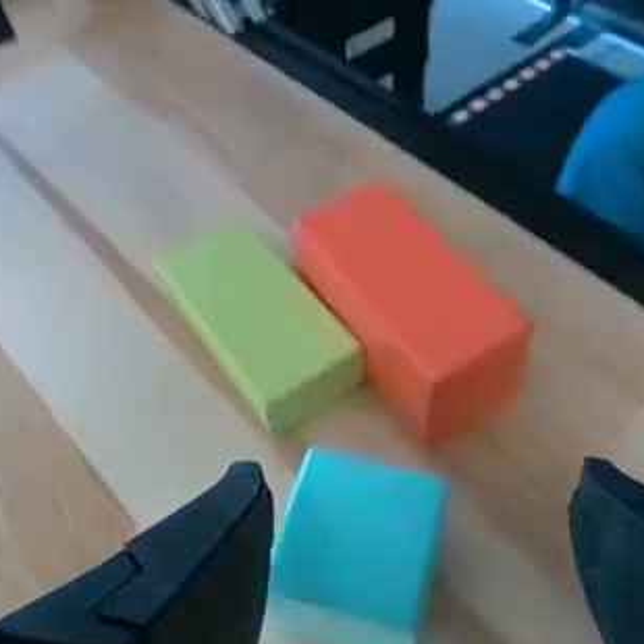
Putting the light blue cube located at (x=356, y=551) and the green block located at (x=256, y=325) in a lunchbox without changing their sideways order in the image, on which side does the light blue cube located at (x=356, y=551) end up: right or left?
right

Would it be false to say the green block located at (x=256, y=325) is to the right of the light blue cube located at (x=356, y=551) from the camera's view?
yes

